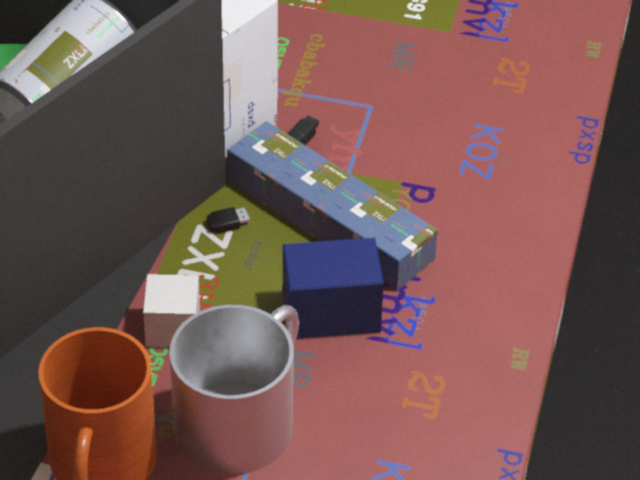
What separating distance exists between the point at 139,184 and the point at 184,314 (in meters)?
0.12

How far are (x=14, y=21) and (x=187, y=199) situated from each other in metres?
0.25

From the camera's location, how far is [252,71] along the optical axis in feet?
5.75

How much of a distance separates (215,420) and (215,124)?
0.30 metres

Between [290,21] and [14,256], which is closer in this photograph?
[14,256]

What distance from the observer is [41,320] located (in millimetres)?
1673

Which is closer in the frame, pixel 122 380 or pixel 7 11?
pixel 122 380

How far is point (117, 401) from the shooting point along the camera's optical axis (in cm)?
160.0

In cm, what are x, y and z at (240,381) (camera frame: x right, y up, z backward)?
(-6.2, -11.0, -163.8)

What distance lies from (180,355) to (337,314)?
146 mm

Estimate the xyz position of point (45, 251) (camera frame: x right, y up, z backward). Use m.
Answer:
(-0.212, -0.009, -1.629)

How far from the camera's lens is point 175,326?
5.411ft

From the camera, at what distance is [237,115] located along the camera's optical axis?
5.810ft

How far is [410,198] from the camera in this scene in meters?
1.79

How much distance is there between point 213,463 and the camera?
157.5 centimetres

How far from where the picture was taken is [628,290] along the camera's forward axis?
2.59m

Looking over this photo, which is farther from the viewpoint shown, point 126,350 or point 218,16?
point 218,16
